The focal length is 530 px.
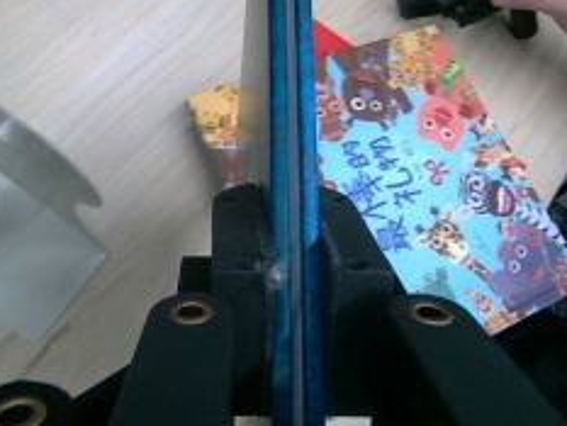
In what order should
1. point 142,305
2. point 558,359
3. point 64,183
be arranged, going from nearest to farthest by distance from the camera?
1. point 64,183
2. point 142,305
3. point 558,359

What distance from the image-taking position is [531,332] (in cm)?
52.8

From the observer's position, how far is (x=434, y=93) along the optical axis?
484mm

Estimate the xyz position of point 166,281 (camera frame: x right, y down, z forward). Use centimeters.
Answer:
(-9.1, 5.3, 40.4)

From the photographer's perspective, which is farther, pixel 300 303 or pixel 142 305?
pixel 142 305

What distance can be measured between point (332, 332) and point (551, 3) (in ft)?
1.60

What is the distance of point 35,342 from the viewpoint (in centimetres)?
36.6

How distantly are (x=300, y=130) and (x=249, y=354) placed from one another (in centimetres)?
3.8

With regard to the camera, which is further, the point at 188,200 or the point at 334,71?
the point at 334,71

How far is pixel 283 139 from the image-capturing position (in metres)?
0.09

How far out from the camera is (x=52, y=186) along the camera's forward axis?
1.036 feet

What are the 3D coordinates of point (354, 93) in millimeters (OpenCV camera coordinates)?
(60, -103, 461)

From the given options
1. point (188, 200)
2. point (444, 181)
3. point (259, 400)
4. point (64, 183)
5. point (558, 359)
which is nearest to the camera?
point (259, 400)

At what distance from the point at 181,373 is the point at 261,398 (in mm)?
26

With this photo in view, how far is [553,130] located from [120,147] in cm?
42.1

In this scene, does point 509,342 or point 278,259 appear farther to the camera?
point 509,342

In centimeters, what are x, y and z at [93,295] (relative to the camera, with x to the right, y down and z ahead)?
(-14.3, 6.2, 38.6)

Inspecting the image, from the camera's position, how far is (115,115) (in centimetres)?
42.9

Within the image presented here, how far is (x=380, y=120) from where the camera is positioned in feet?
1.51

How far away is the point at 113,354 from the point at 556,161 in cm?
44.6

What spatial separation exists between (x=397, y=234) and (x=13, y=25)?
36.7cm

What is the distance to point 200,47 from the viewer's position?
468mm

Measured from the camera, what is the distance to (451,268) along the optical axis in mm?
435
